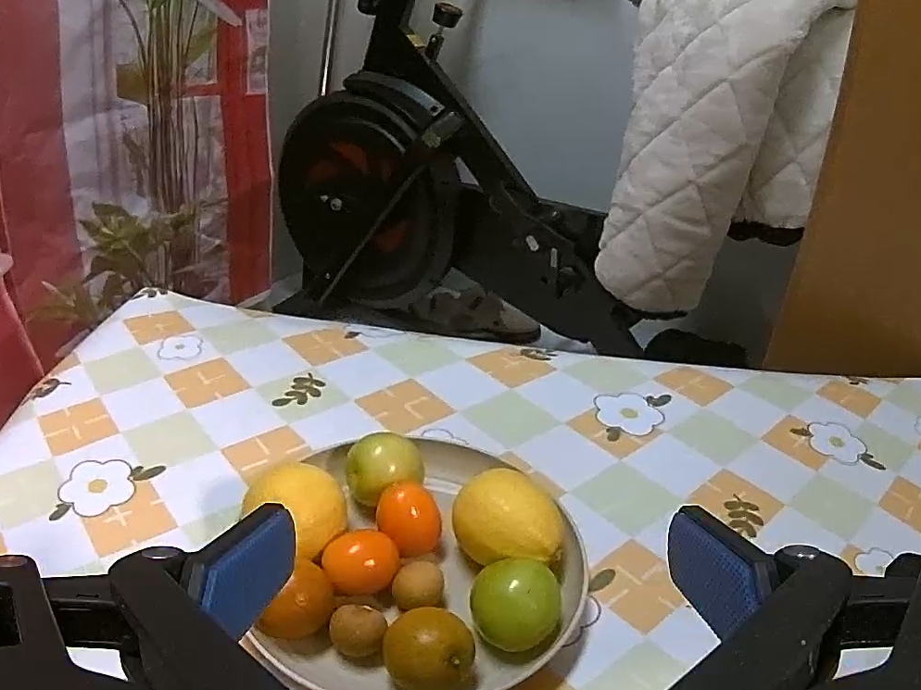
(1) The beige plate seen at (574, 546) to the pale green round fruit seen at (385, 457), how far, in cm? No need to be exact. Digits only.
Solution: 12
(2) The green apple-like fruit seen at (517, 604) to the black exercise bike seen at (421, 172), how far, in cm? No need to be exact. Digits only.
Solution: 105
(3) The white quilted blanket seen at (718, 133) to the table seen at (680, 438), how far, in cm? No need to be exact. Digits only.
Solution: 47
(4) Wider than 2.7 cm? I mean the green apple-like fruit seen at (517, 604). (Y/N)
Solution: Y
